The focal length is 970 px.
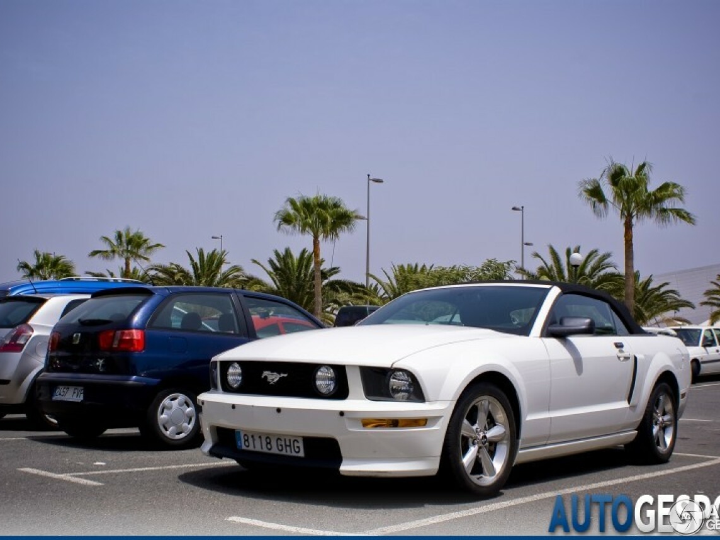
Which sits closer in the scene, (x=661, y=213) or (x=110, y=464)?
(x=110, y=464)

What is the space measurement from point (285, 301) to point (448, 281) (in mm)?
32844

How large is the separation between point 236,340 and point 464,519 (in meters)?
4.45

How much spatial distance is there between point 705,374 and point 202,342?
20804 millimetres

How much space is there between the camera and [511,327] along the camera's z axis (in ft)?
23.5

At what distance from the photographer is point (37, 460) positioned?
316 inches

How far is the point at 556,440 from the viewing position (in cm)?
705

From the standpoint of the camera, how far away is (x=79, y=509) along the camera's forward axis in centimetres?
588

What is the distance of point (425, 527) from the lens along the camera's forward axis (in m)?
5.45

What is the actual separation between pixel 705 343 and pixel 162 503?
23622 mm

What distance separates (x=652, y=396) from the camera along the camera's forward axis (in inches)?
327

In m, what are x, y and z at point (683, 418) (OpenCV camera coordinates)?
(4.77, 2.19, 14.29)

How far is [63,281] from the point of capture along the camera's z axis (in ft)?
39.5

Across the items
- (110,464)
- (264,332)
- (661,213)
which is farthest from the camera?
(661,213)

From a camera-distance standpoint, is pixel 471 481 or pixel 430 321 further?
pixel 430 321

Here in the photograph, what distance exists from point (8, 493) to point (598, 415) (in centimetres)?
432

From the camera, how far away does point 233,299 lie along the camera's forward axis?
9904mm

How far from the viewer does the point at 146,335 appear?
8.92 meters

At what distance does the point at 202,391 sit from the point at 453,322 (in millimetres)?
3026

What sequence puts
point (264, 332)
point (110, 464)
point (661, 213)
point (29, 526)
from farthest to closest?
point (661, 213), point (264, 332), point (110, 464), point (29, 526)

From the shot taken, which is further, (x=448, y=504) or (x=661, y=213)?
(x=661, y=213)

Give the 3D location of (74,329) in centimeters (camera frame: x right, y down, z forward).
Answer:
(-275, 57, 932)

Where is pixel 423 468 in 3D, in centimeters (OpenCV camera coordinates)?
(39, 122, 593)
